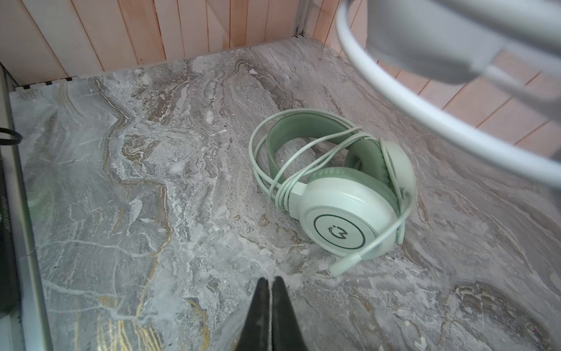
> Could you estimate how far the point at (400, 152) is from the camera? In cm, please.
23.2cm
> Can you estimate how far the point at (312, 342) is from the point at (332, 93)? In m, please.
0.436m
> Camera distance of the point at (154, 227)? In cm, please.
22.4cm
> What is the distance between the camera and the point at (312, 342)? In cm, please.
19.7cm
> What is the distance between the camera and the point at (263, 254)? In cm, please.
23.4cm
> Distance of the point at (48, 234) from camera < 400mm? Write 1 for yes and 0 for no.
1
